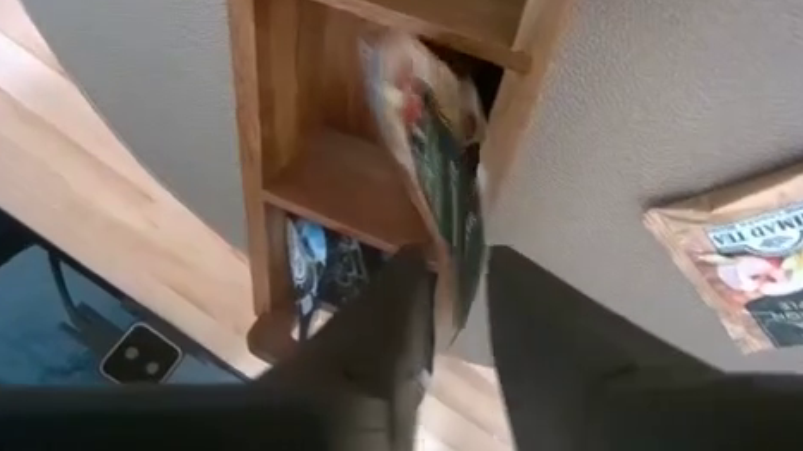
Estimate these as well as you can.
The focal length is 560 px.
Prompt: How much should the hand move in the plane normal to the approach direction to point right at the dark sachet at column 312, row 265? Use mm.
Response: 44 mm to the left, then 46 mm down

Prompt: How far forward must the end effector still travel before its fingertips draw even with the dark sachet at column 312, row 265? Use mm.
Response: 80 mm

